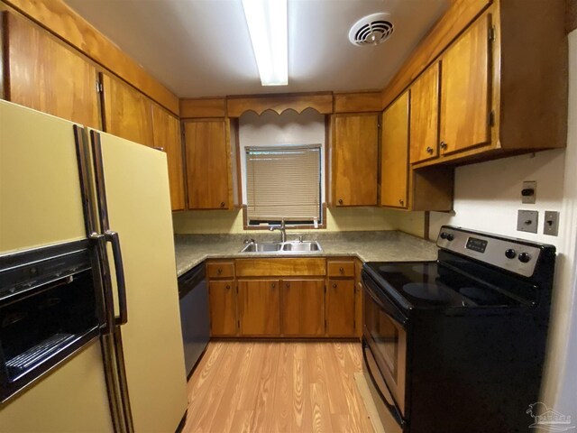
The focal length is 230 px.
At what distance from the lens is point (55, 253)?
26.7 inches

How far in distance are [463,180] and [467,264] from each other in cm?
61

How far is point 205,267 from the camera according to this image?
82.6 inches

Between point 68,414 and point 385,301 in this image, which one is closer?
point 68,414

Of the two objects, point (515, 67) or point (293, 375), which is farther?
point (293, 375)

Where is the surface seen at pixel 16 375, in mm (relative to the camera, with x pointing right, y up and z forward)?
(-696, -408, 585)

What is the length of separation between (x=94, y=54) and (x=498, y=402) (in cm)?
267

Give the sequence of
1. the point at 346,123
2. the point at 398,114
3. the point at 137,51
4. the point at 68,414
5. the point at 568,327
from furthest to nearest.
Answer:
the point at 346,123 → the point at 398,114 → the point at 137,51 → the point at 568,327 → the point at 68,414

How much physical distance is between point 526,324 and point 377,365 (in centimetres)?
73

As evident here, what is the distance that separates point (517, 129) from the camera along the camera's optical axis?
0.93 meters

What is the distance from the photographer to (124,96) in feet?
5.02

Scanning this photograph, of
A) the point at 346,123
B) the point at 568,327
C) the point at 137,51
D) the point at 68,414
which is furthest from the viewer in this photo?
the point at 346,123

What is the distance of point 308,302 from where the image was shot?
212 cm

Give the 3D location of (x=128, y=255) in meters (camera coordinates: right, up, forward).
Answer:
(-0.68, -0.17, 0.97)

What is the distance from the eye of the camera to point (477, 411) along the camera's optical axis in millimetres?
989

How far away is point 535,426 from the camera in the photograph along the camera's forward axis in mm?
1010

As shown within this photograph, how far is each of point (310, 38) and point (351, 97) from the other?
0.89 m

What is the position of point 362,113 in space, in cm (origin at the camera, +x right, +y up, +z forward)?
(72, 100, 222)

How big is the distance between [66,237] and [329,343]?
6.95 feet

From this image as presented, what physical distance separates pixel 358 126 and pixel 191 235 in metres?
2.17

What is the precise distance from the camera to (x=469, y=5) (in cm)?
105

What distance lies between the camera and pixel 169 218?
4.27ft
